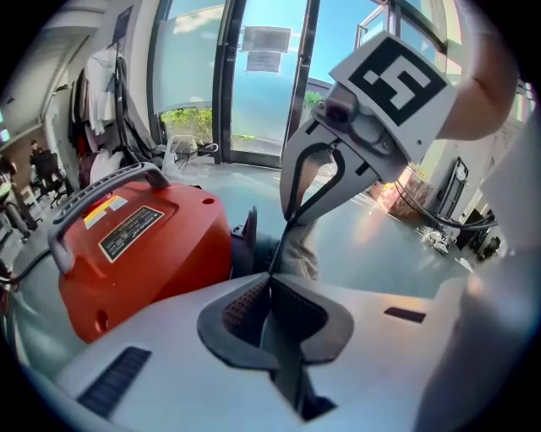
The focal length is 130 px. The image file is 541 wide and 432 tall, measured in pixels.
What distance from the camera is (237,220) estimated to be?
2.465 feet

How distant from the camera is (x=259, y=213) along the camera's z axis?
2.702 feet

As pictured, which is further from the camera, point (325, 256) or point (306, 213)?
point (325, 256)

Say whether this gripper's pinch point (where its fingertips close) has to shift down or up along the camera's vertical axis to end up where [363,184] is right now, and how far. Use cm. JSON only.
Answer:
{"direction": "up", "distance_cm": 8.0}

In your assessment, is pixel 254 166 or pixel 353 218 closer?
pixel 353 218

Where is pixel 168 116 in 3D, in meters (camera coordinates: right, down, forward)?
(-1.230, -1.217, 1.081)

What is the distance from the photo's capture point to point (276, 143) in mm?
1235

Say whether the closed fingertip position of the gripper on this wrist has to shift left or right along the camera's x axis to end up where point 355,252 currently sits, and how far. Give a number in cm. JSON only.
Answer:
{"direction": "right", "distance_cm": 52.2}

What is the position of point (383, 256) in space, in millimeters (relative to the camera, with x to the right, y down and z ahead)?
(776, 286, 678)

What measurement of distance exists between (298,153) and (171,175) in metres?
1.257

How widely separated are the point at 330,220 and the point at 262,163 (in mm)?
963

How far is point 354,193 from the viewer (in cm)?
10.0

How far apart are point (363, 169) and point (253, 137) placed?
140.3 cm

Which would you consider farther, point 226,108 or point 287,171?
point 226,108

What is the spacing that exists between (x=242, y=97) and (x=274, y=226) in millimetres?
1267

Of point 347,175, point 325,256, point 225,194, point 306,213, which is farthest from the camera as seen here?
point 225,194

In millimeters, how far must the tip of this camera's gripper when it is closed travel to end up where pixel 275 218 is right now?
696

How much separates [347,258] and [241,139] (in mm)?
1445

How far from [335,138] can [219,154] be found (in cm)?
152.3

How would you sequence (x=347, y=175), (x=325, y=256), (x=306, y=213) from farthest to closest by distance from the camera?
(x=325, y=256)
(x=306, y=213)
(x=347, y=175)

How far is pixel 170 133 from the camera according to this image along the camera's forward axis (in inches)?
49.15

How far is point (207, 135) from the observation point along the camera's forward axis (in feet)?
4.260

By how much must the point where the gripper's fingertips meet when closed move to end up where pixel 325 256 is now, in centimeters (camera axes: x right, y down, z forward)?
(29.2, 16.8, 53.1)

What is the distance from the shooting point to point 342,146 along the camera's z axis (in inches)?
3.82

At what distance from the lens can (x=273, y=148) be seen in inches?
50.05

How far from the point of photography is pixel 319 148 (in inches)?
4.61

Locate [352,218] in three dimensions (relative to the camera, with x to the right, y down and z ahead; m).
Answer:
(0.686, 0.025, 0.943)
